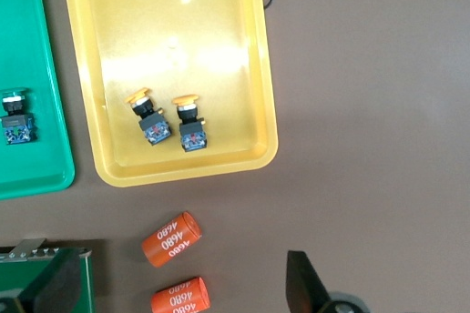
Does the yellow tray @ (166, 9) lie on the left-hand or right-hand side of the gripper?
Left
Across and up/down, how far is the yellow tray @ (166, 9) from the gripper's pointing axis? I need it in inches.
Left by 1.9 inches, then up by 7.6 inches
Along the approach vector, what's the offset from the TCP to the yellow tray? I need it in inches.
14.4 inches
